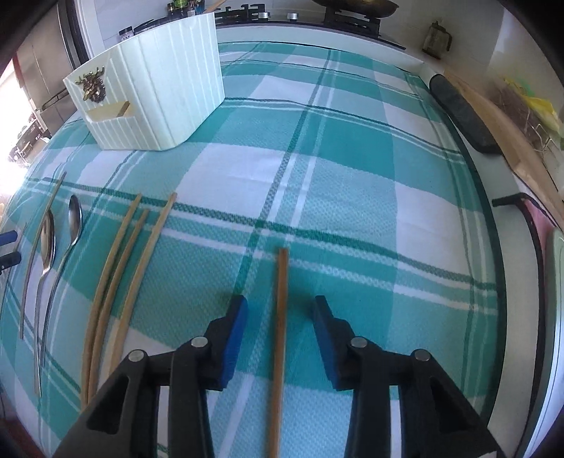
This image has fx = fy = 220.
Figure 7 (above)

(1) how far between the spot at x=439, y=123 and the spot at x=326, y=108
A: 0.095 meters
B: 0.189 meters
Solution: B: 0.189 meters
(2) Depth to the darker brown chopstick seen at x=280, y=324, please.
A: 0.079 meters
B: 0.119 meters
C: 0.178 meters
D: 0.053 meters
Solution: B: 0.119 meters
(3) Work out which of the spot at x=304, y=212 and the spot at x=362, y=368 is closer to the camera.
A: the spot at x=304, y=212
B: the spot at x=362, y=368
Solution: B: the spot at x=362, y=368
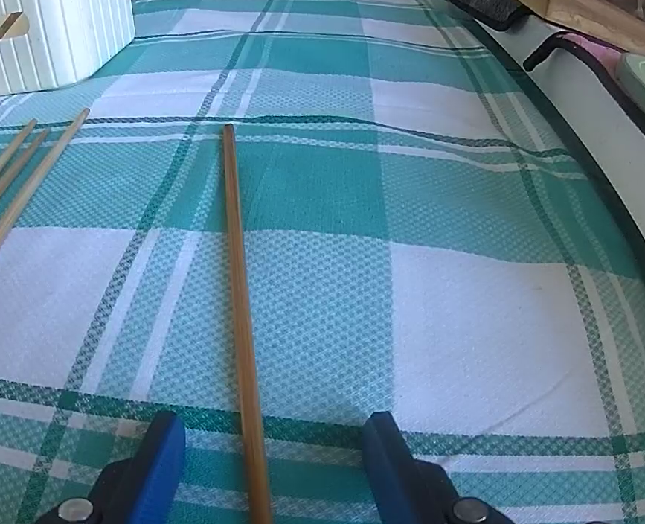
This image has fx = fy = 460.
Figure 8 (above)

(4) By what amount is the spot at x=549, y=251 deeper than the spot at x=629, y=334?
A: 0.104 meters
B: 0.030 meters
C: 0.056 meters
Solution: B: 0.030 meters
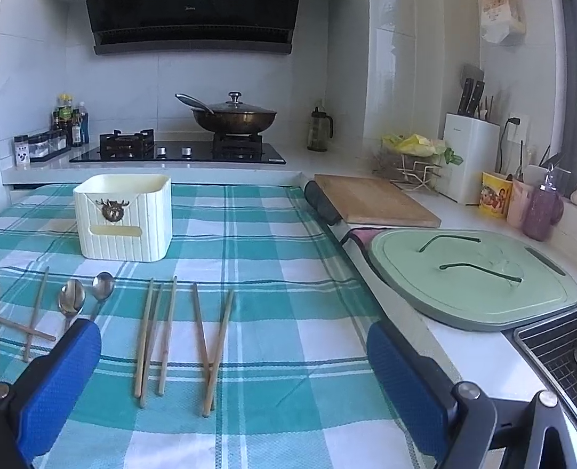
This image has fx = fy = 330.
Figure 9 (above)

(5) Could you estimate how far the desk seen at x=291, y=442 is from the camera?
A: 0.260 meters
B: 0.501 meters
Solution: A: 0.260 meters
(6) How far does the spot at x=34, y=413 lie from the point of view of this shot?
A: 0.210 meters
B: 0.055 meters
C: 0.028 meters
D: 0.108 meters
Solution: B: 0.055 meters
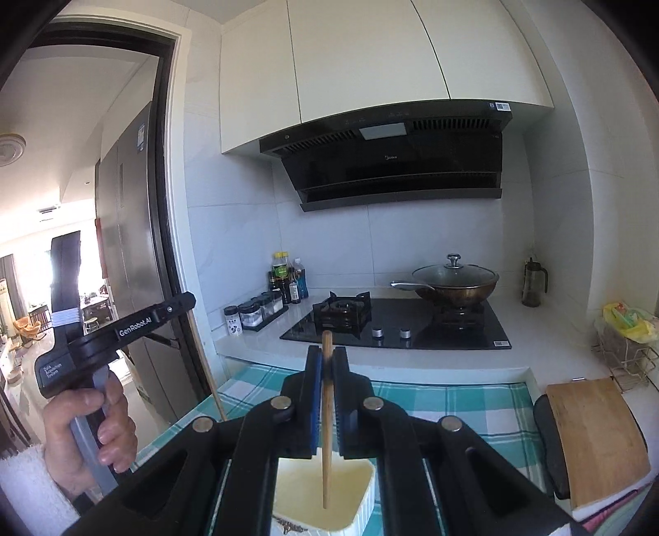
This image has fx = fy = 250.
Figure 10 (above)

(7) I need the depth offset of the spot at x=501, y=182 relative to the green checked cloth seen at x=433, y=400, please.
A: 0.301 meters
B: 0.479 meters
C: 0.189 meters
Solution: A: 0.301 meters
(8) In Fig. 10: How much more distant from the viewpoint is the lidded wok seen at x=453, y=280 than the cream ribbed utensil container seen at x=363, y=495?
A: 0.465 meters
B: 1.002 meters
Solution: A: 0.465 meters
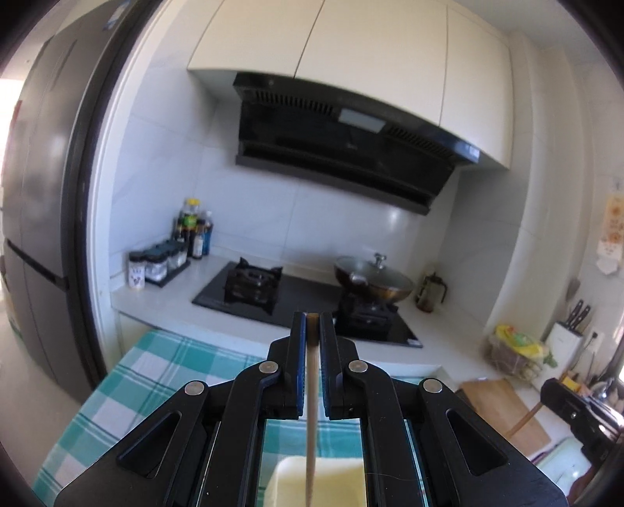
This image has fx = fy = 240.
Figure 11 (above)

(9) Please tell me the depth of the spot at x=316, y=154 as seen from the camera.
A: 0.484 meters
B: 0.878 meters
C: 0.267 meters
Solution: B: 0.878 meters
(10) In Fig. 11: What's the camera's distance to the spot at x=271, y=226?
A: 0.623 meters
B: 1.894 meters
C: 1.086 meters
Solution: C: 1.086 meters
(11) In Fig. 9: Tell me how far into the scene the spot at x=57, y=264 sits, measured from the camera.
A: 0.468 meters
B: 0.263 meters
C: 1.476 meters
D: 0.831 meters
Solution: A: 0.468 meters
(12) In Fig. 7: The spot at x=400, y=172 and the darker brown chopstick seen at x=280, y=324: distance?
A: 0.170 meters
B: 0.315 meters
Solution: A: 0.170 meters
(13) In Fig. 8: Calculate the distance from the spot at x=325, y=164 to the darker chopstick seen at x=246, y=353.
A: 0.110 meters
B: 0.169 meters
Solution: A: 0.110 meters
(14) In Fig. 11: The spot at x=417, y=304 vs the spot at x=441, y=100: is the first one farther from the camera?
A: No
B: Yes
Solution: B: Yes
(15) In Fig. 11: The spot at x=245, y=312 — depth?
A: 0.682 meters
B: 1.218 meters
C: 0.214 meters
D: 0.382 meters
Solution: A: 0.682 meters
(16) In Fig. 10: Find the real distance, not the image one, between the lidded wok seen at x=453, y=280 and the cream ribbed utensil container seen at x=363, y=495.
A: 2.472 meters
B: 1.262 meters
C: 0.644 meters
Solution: C: 0.644 meters
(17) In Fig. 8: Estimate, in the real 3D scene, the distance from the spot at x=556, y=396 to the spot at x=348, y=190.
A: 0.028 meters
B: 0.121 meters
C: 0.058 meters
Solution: B: 0.121 meters
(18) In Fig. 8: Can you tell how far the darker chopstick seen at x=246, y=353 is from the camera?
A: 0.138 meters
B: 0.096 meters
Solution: A: 0.138 meters
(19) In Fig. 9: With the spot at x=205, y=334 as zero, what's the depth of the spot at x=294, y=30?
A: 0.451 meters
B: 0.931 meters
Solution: B: 0.931 meters
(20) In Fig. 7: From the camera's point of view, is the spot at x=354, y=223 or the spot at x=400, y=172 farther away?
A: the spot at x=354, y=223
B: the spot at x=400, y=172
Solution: B: the spot at x=400, y=172
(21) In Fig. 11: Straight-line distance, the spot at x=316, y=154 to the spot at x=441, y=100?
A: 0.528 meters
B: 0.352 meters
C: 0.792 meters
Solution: A: 0.528 meters
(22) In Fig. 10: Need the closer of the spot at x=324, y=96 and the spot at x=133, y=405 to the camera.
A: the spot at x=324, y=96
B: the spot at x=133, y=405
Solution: A: the spot at x=324, y=96
